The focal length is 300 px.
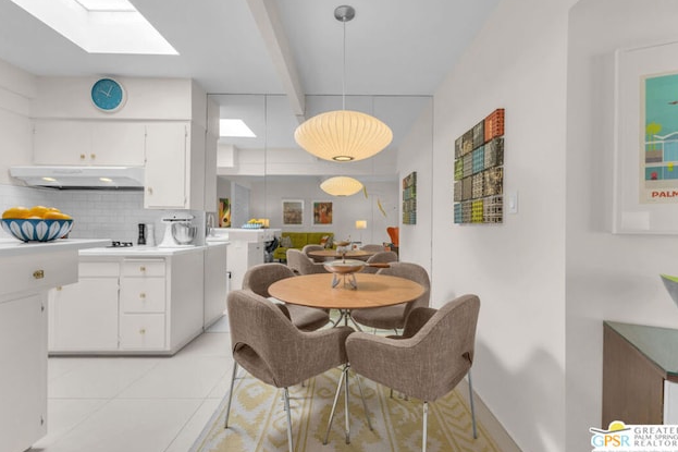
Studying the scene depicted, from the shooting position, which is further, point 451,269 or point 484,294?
point 451,269

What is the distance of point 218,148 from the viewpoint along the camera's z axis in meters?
3.56

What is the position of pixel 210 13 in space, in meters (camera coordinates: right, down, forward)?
(-0.92, -1.52, 2.14)

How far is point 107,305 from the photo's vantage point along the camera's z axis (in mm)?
2707

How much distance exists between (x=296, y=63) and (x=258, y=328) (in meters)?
2.45

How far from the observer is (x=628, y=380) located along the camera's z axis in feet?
3.74

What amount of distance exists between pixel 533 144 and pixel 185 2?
7.87 feet

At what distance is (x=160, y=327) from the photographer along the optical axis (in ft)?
9.00

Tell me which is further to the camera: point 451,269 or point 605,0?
point 451,269

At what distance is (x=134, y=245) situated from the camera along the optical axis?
332cm

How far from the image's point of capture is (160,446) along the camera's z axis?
169 centimetres

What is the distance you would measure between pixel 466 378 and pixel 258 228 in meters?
2.61

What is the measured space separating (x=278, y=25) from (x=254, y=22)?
9.1 inches

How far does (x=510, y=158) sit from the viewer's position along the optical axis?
179cm

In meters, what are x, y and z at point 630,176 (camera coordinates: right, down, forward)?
(1.27, -0.21, 1.28)

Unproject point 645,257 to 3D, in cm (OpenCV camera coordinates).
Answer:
(135, 14, 129)

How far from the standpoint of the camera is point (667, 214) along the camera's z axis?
1225 mm

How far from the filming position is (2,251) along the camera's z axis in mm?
1241

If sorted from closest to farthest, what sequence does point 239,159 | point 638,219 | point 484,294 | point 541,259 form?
point 638,219, point 541,259, point 484,294, point 239,159

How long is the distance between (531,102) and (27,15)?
346 cm

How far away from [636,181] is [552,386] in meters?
1.00

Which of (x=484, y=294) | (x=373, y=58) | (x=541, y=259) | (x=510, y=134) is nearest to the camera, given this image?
(x=541, y=259)

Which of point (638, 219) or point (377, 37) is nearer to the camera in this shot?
point (638, 219)
